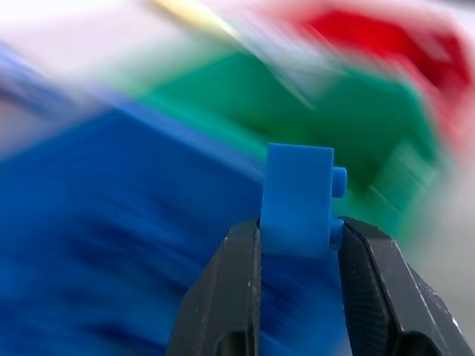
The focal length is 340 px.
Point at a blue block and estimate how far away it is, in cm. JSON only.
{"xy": [297, 199], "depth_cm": 8.9}
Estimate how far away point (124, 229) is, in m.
0.190
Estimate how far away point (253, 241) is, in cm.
7.7
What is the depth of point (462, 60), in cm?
28.5
